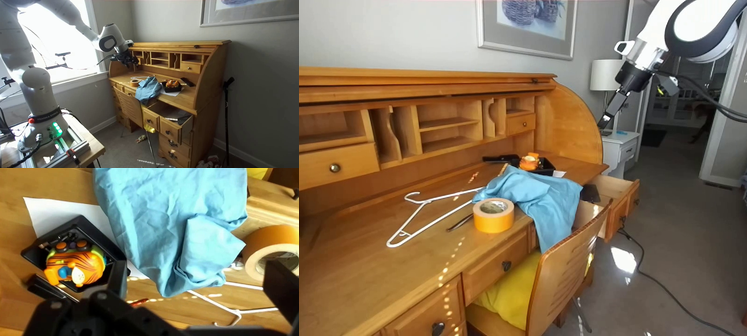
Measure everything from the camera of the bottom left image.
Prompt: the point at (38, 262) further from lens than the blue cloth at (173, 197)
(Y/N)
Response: Y

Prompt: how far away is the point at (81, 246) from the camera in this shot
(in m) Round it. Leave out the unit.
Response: 0.51

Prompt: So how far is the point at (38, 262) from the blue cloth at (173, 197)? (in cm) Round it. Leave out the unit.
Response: 32

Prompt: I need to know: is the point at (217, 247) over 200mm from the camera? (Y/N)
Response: Y

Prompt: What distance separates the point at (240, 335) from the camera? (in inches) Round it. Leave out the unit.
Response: 4

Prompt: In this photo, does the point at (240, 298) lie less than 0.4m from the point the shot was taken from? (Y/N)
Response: N

